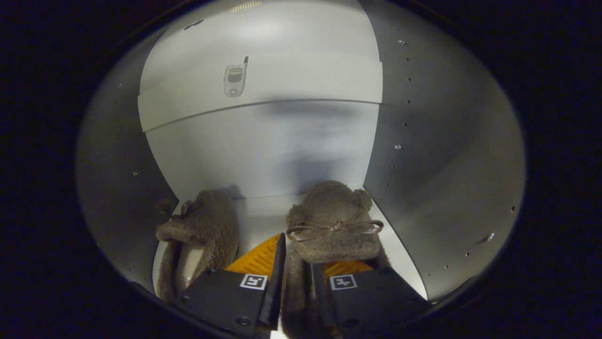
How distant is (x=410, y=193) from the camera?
0.137m

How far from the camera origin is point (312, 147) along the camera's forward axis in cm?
19.7

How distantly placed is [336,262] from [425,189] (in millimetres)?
111

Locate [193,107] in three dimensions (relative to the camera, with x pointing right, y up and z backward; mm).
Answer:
(-138, 96, -134)

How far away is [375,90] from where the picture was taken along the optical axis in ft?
0.498

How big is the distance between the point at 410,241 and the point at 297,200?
0.171 m

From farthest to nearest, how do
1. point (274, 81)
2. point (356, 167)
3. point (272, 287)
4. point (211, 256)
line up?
point (356, 167) > point (274, 81) > point (211, 256) > point (272, 287)

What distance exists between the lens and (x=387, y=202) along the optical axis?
180mm

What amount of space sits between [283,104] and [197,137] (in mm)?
122

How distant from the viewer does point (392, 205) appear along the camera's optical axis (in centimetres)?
17.0

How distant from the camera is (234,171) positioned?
7.96 inches

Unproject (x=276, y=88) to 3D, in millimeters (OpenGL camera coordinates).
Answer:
(-32, 111, -144)

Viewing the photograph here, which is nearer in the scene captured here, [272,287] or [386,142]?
[272,287]

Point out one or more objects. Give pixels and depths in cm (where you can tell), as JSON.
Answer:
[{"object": "shoe cabinet", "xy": [437, 155]}, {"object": "shelf", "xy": [263, 89], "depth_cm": 14.2}]

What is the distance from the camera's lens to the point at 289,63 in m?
0.126

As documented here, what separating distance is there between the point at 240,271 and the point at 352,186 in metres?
0.220

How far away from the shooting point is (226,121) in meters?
0.157

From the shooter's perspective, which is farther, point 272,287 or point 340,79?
point 340,79
